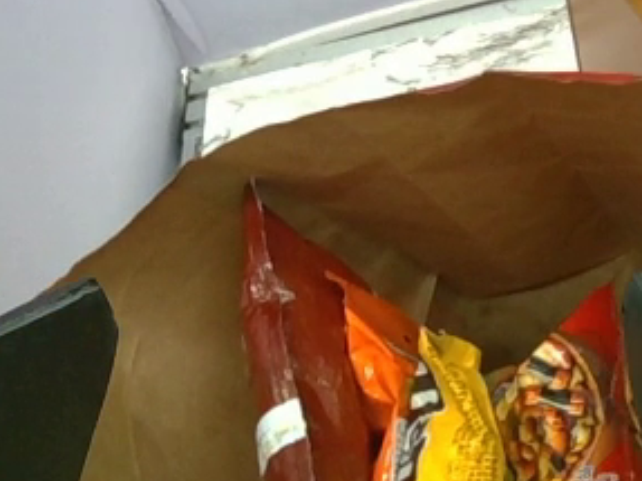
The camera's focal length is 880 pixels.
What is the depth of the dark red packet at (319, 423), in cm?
31.8
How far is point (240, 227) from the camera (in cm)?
36.1
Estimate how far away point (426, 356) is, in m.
0.301
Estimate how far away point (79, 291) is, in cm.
13.5
